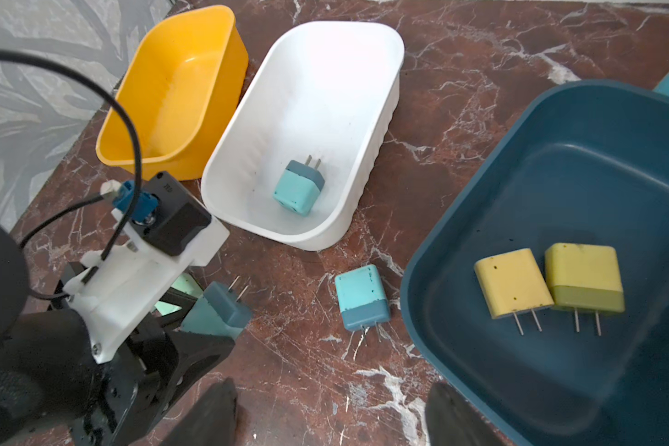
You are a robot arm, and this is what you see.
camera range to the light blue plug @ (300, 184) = 33.0 cm
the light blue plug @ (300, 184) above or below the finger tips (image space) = Above
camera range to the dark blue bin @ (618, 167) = 27.0 cm
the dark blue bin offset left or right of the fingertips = Right by 25.1 cm
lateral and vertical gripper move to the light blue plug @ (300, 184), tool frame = Left by 3.3 cm, down by 2.8 cm
